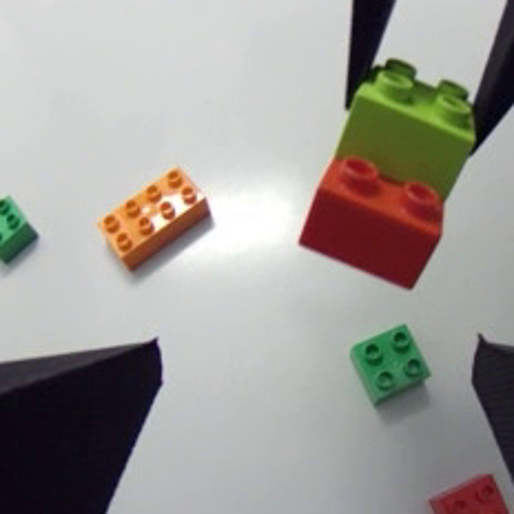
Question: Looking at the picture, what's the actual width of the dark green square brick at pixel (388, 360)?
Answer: 32 mm.

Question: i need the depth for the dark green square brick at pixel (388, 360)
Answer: 248 mm.

